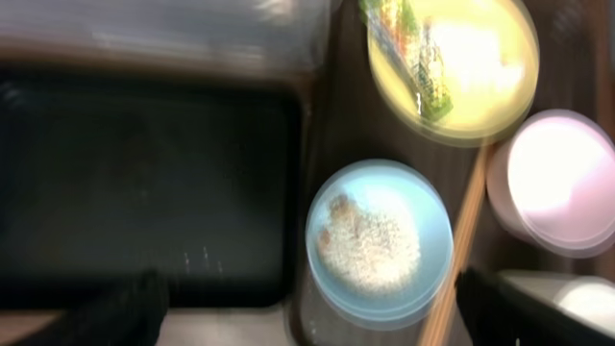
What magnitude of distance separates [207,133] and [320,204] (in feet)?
0.403

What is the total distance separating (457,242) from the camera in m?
0.304

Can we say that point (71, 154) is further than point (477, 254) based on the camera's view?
No

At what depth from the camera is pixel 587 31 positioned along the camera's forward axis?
1.185 ft

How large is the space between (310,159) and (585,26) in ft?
1.195

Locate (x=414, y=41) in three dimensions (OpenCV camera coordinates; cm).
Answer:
(10.4, -13.1, 30.9)

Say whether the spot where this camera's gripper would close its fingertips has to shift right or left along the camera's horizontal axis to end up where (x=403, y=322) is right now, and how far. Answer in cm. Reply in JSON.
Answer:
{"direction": "right", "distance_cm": 8.6}

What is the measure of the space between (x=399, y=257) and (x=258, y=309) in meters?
0.136

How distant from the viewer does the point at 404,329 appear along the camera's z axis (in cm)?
28.4

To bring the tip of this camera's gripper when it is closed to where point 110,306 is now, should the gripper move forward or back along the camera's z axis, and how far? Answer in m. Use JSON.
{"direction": "back", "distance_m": 0.022}

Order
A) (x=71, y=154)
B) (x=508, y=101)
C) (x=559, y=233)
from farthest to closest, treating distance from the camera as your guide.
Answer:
(x=508, y=101) > (x=559, y=233) > (x=71, y=154)

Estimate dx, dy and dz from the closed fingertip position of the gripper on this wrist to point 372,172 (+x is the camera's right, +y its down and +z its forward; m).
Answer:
(0.057, -0.035, 0.185)

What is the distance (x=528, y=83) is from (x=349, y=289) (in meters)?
0.276

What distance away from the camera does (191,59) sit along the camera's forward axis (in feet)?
0.960

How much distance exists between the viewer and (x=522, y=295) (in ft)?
0.239

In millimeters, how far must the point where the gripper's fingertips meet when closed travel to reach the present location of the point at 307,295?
196

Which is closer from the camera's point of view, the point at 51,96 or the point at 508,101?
the point at 51,96

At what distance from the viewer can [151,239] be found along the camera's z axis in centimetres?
26.6

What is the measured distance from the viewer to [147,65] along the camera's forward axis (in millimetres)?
286

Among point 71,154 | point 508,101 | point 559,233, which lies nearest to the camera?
point 71,154

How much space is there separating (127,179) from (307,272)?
179 millimetres

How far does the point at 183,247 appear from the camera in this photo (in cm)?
26.9

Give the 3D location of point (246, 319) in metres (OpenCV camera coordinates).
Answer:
(-0.055, 0.126, 0.269)

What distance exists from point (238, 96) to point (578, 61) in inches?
15.02

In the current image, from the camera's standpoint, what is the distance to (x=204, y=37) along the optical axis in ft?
0.970

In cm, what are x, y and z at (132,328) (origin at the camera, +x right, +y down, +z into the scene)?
(-4.7, 4.1, 8.2)
